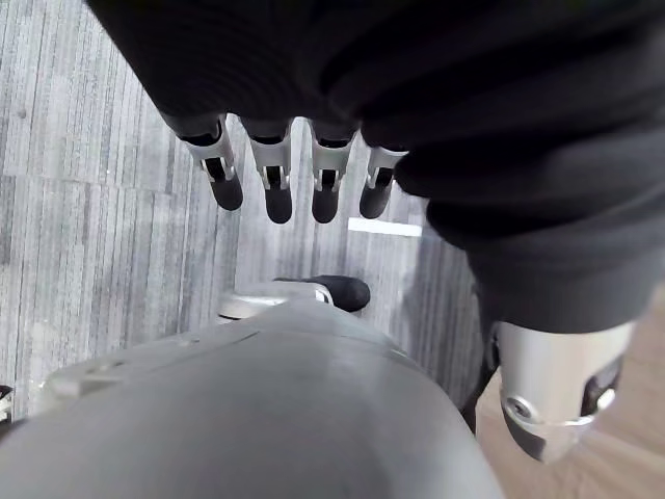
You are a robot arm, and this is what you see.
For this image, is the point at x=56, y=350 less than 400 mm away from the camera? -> Nope
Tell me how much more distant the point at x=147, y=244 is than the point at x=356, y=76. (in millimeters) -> The point at x=147, y=244 is farther by 499 mm.
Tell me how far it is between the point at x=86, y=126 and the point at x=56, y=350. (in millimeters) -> Roughly 391 mm.
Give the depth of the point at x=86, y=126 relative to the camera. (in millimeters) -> Approximately 536 mm.
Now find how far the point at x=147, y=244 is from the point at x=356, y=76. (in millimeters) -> Straight line: 608 mm.
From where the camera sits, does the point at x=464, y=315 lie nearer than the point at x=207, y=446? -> Nope
